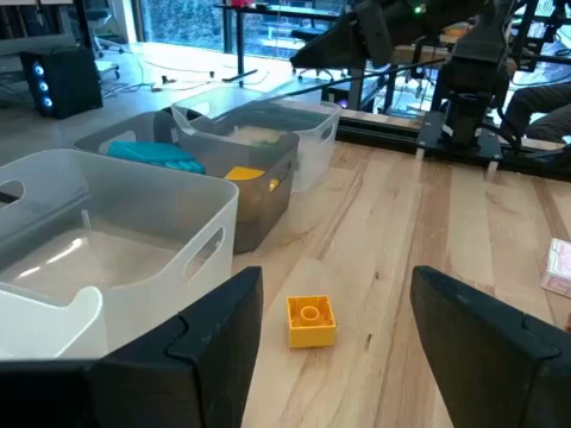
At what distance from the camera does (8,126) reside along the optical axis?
298.2 cm

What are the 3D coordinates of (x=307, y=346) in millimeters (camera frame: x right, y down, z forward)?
(16, 93, 269)

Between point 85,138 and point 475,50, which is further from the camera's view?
point 475,50

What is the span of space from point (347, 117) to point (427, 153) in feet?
0.56

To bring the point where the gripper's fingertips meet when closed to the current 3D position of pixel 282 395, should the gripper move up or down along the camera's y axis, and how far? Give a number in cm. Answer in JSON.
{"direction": "down", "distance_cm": 9.4}

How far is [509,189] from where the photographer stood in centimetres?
50.5

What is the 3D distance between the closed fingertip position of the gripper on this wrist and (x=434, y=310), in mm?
27

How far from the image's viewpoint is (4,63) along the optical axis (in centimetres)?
338.9

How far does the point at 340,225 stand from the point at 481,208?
7.28 inches

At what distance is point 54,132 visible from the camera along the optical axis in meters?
2.94

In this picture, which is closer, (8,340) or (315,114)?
(8,340)

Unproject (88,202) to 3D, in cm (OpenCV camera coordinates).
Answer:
(-19.0, -1.1, 38.4)

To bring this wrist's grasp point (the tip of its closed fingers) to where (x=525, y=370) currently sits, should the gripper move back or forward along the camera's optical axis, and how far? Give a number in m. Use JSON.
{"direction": "back", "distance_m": 0.050}

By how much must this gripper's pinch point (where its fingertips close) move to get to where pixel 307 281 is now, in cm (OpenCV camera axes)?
(0.3, 3.9, 22.9)

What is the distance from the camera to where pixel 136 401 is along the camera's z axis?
0.04 meters

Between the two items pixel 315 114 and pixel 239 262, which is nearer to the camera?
pixel 239 262

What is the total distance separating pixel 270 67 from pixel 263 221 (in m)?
4.47

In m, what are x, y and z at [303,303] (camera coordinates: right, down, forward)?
(0.014, 0.066, 0.284)

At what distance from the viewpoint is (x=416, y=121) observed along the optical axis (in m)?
0.70

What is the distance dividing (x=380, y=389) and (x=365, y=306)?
76mm

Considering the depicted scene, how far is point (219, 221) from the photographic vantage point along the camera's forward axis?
277 millimetres

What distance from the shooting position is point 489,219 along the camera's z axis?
17.14 inches

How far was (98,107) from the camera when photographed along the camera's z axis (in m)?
3.48

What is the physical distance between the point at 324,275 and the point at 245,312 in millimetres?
266

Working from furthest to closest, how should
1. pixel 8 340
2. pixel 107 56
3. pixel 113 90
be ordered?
pixel 107 56 > pixel 113 90 > pixel 8 340

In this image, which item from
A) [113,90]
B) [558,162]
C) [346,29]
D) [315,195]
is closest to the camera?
[346,29]

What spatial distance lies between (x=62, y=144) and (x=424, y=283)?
10.282 feet
